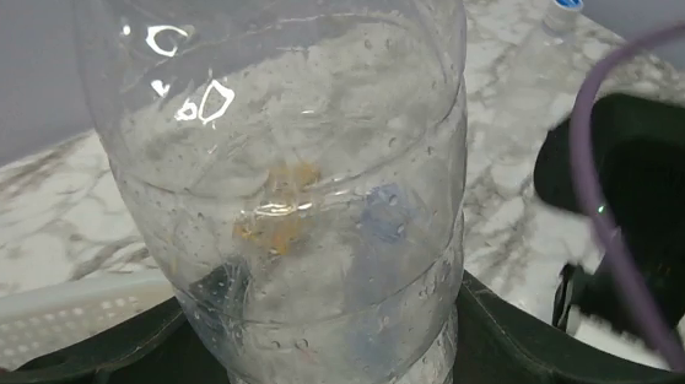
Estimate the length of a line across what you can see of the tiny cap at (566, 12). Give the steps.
Physical size ~ 2.8 cm
Edge pixels: (550, 4), (576, 18)
Apparent size = sqrt((576 - 550)**2 + (18 - 4)**2) = 30 px
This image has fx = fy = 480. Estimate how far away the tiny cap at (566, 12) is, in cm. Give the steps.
Depth = focal length * physical size / apparent size = 480 * 2.8 / 30 = 44.8 cm
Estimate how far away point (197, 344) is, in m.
0.108
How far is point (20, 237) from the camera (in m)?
0.518
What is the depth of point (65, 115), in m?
0.595
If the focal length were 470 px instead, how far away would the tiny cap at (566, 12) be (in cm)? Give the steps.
Depth = focal length * physical size / apparent size = 470 * 2.8 / 30 = 43.9 cm
